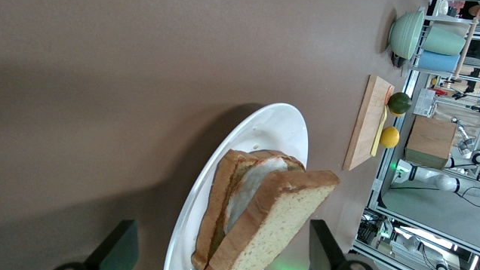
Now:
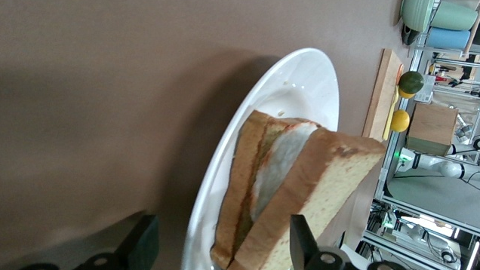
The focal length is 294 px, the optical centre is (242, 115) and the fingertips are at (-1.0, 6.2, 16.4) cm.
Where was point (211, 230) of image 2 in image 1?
[192, 241]
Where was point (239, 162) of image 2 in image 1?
[216, 189]
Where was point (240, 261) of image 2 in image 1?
[212, 266]
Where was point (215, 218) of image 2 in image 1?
[196, 231]
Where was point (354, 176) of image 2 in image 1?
[308, 203]
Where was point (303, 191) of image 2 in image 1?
[259, 217]
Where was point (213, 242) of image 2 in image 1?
[193, 250]
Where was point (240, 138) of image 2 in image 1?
[217, 170]
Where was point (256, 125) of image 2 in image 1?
[229, 162]
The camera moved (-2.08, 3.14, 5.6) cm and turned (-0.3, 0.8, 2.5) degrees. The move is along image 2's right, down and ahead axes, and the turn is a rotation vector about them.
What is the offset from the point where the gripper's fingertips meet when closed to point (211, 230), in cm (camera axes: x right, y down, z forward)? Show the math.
Same point in image 1: (192, 241)
Lens distortion: small
Corrected for the turn = (192, 241) rotated by (0.3, -0.8, -2.5) degrees = (193, 242)
Shift in x = 193 - 211 = -18 px
Pixels from centre = 193 - 242 = -49 px
Depth = (focal length × move right - pixels from centre × move ahead) / shift = (294 × (-2.08) - (-49) × 5.6) / (-18) = (-611.52 - (-274.4)) / (-18) = -337.12 / (-18) = 18.7 cm
Right of the camera = (x - centre x) × depth / focal length = (211 - 242) × 18.7 / 294 = -2.0 cm
Down from the camera = (y - centre y) × depth / focal length = (230 - 115) × 18.7 / 294 = 7.3 cm
From the fingertips = (right, down, depth) - fingertips = (-2.0, 7.3, 18.7) - (-1.0, 6.2, 16.4) = (-1.0, 1.1, 2.3) cm
If I closed now, would that point be between the fingertips? no
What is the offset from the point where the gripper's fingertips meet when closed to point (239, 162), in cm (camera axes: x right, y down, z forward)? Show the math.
Same point in image 1: (216, 189)
Lens distortion: small
Corrected for the turn = (216, 189) rotated by (0.3, -0.8, -2.5) degrees = (215, 189)
Shift in y = 189 - 162 = 27 px
Pixels from centre = 189 - 115 = 74 px
Depth = (focal length × move down - pixels from centre × move ahead) / shift = (294 × 3.14 - 74 × 5.6) / 27 = (923.16 - 414.4) / 27 = 508.76 / 27 = 18.8 cm
Right of the camera = (x - centre x) × depth / focal length = (239 - 242) × 18.8 / 294 = -0.2 cm
Down from the camera = (y - centre y) × depth / focal length = (162 - 115) × 18.8 / 294 = 3.0 cm
From the fingertips = (right, down, depth) - fingertips = (-0.2, 3.0, 18.8) - (-1.0, 6.2, 16.4) = (0.8, -3.2, 2.4) cm
If I closed now, would that point be between the fingertips? no
